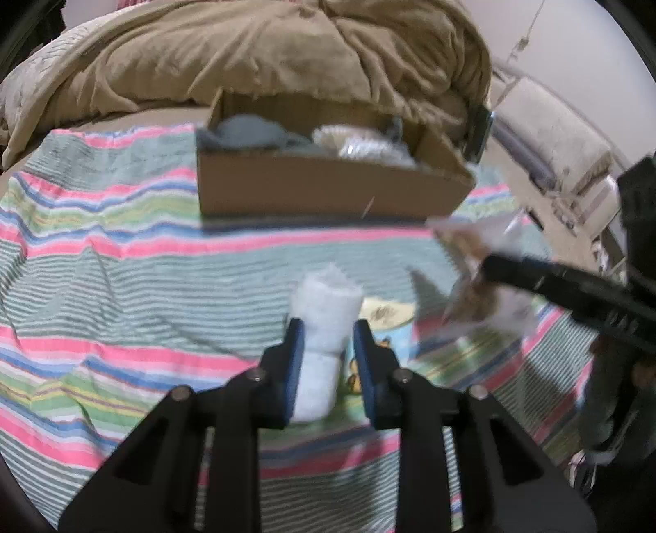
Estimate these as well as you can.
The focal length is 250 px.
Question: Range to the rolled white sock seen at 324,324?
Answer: That's 0.124 meters.

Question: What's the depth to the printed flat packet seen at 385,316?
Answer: I'd estimate 0.159 meters.

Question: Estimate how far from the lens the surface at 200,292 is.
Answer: Looks like 0.154 meters.

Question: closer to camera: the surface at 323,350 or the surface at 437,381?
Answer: The closer one is the surface at 323,350.

